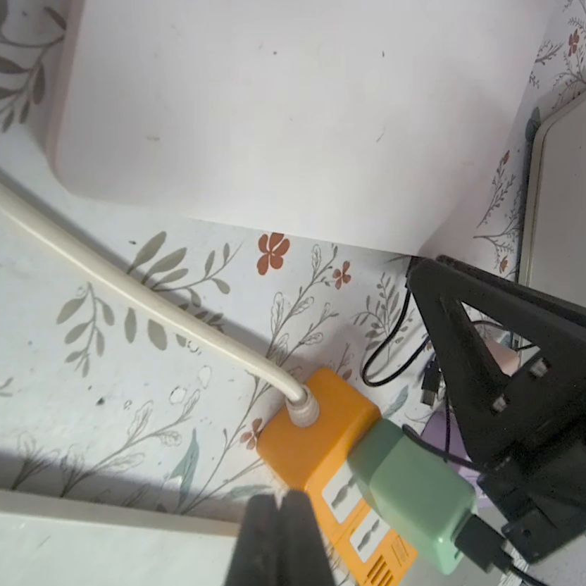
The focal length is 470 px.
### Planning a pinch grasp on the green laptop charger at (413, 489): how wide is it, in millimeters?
31

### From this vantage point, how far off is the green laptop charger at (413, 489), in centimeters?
17.3

